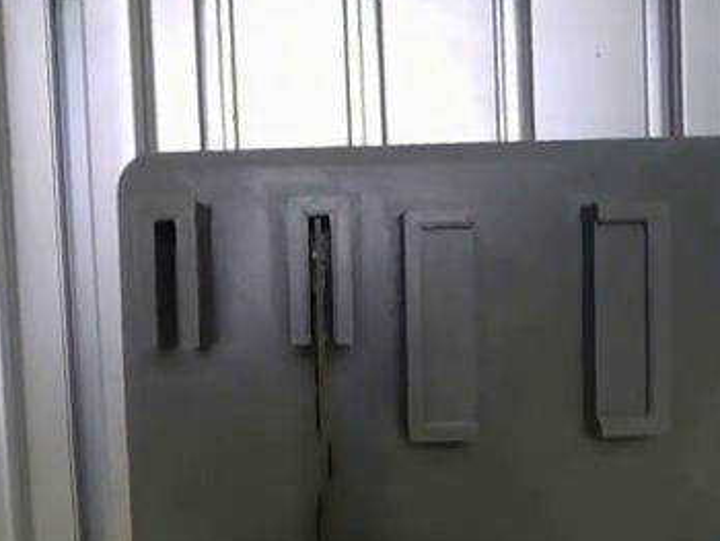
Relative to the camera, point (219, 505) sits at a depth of 0.208m.
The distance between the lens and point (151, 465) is 0.207m.
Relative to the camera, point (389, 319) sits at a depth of 0.211m.
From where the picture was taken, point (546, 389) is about 0.213m away.
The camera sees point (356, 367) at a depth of 0.211m.
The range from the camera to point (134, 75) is 0.218m.
